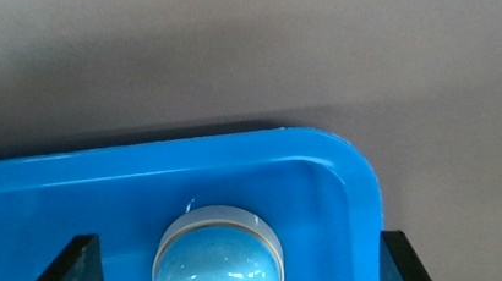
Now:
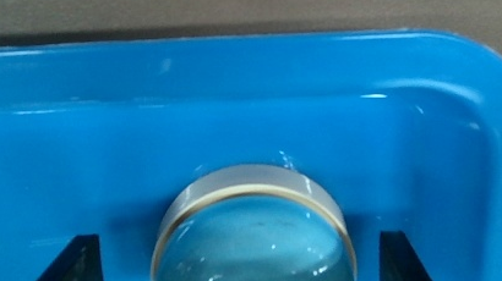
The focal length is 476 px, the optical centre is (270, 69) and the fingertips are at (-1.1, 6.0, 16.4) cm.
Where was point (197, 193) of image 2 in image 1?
[181, 224]
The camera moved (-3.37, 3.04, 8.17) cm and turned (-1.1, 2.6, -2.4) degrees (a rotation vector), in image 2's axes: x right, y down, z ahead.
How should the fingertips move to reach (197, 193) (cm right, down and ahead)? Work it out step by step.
Same point in image 1: (181, 224)
Lens distortion: small
Corrected for the turn = (181, 224) rotated by (1.1, -2.6, 2.4) degrees = (153, 211)
Parallax in x = 153 - 197 = -44 px
Pixels from centre = 153 - 270 = -117 px
Depth = (focal length * move right - pixels from centre * move ahead) / parallax = (476 * (-3.37) - (-117) * 8.17) / (-44) = (-1604.12 - (-955.89)) / (-44) = -648.23 / (-44) = 14.7 cm
Right of the camera = (x - centre x) * depth / focal length = (197 - 270) * 14.7 / 476 = -2.3 cm
Down from the camera = (y - centre y) * depth / focal length = (193 - 69) * 14.7 / 476 = 3.8 cm
From the fingertips = (right, down, depth) - fingertips = (-2.3, 3.8, 14.7) - (-1.1, 6.0, 16.4) = (-1.2, -2.2, -1.7) cm
Between the fingers? no
